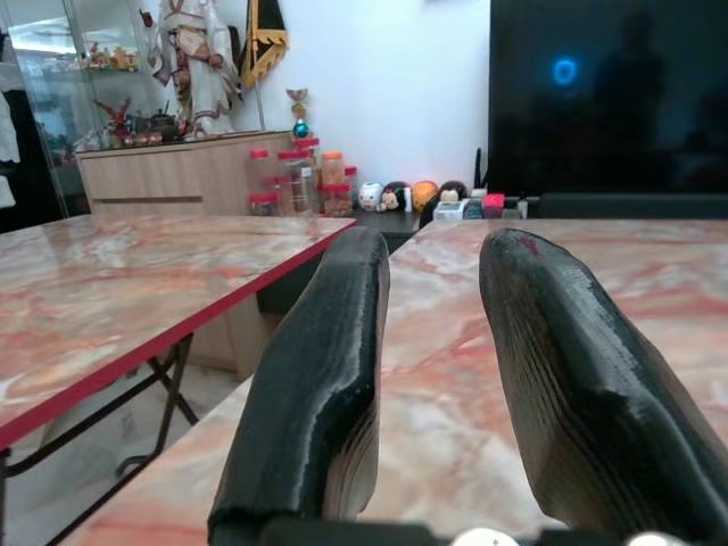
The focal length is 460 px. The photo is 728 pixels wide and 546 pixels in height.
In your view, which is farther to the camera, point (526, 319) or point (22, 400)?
point (22, 400)

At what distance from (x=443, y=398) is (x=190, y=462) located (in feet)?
0.60

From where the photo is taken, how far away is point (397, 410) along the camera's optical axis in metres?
0.34

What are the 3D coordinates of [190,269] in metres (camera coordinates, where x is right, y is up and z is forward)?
(-0.275, -0.005, 0.733)

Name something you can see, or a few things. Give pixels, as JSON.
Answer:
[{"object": "cabinet", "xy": [172, 183]}, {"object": "television", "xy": [609, 96]}]

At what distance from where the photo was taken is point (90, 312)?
586mm

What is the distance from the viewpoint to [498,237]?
92 mm

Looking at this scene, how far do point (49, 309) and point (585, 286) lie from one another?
2.288 ft

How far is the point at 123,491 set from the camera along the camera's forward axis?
0.28m

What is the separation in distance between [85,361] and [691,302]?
61.6 cm

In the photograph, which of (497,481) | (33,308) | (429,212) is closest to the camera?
(497,481)

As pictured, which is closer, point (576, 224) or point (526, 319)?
point (526, 319)

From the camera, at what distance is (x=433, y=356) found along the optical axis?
40.8 centimetres

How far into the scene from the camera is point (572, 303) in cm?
6.7

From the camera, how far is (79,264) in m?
0.83

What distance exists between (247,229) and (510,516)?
0.83 m

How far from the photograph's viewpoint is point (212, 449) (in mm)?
314

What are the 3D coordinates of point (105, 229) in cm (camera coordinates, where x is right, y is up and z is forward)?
(-62.2, 8.8, 110.4)
